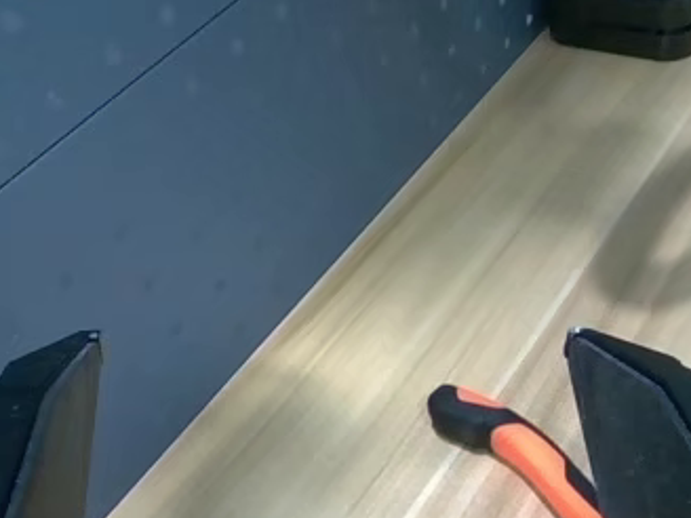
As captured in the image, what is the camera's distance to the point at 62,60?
24.2cm

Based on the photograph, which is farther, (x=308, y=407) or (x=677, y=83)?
(x=677, y=83)

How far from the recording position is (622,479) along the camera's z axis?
0.11 metres

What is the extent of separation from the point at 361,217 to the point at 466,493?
148 mm

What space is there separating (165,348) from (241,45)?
0.364 feet

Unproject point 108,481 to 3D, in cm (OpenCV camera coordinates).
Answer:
(-8.5, 8.0, 28.9)

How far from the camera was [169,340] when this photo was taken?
11.75 inches

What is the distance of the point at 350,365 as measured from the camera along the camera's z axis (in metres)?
0.33

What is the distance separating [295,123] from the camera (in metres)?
0.33

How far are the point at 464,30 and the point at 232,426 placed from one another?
0.23 m

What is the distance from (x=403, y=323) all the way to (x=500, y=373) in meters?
0.05

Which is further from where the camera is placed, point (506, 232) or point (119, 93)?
point (506, 232)

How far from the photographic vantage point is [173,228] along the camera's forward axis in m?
0.29

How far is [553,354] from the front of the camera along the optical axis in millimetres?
320

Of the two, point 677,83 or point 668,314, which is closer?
point 668,314

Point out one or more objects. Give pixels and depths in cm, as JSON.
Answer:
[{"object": "pliers", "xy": [555, 485], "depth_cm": 26.8}]

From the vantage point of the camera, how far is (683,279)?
34.2 centimetres

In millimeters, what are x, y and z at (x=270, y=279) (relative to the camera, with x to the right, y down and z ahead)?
(-31, 8, 338)
